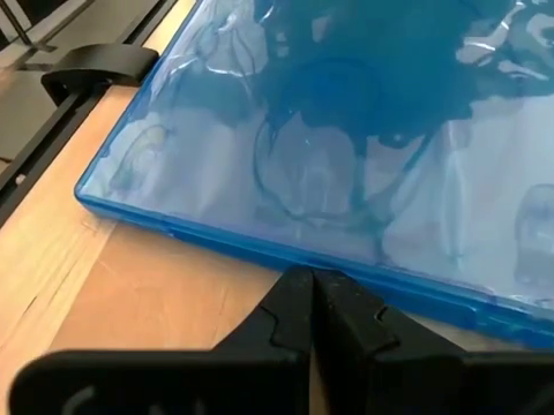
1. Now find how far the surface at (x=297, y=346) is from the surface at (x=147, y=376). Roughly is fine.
I get 3 centimeters.
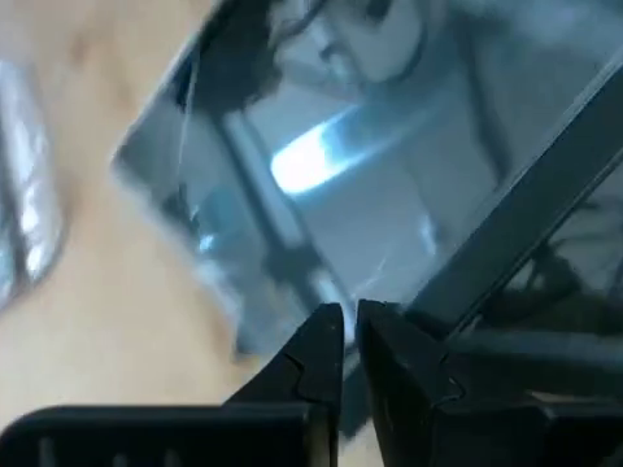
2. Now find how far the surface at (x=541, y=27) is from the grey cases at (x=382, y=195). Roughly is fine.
I get 7 centimeters.
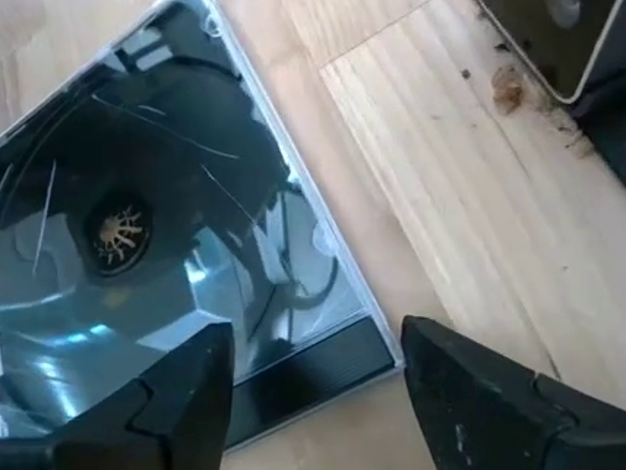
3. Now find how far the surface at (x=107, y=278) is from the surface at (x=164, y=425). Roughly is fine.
I get 9 centimeters.
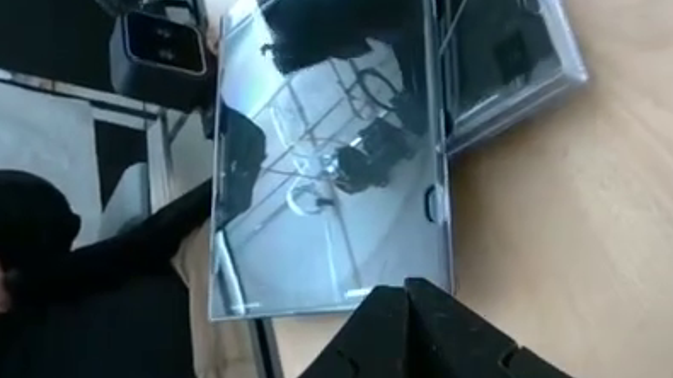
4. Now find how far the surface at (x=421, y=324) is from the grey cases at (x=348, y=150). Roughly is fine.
I get 11 centimeters.
